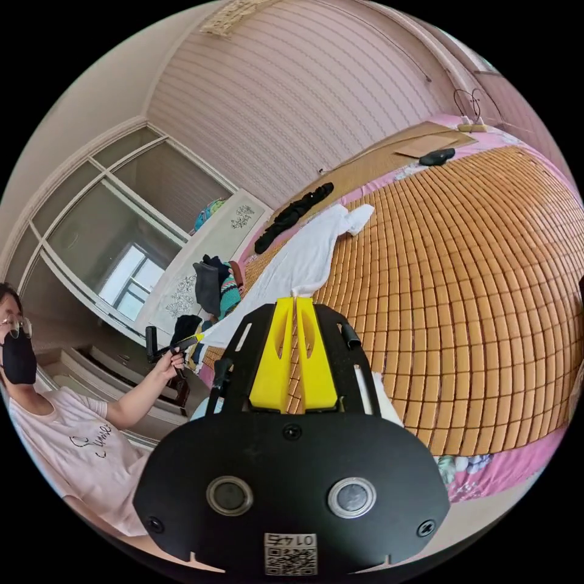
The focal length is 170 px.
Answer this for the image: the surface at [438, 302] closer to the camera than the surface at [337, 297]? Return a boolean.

True

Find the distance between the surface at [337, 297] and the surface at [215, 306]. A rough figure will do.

About 81cm, straight-line.

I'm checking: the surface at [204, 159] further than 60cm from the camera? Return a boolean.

True

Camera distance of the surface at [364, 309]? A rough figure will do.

34cm from the camera.

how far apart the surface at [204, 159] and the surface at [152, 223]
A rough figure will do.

I'd say 105cm.

